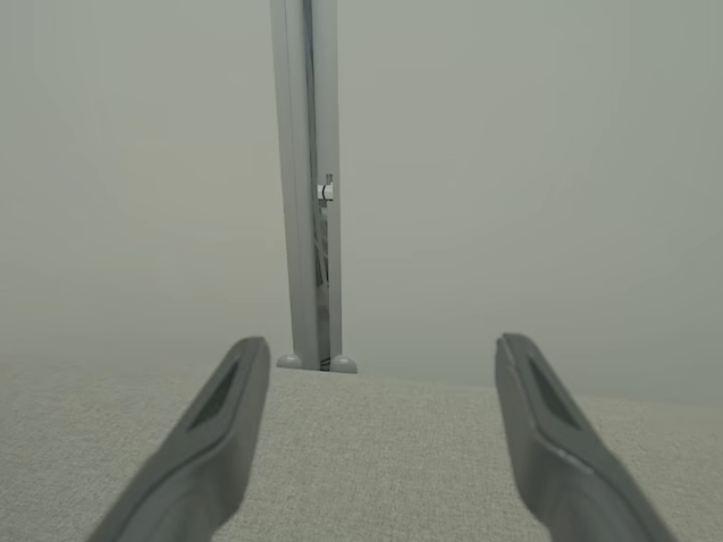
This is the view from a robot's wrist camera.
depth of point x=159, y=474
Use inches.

Maybe 2.9 inches.

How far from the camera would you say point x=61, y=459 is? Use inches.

About 13.9 inches.

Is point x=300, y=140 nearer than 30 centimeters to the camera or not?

no

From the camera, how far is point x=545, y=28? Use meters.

Looks like 0.615 meters.

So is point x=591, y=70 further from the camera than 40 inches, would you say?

no

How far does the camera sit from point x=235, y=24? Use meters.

About 0.678 meters from the camera.

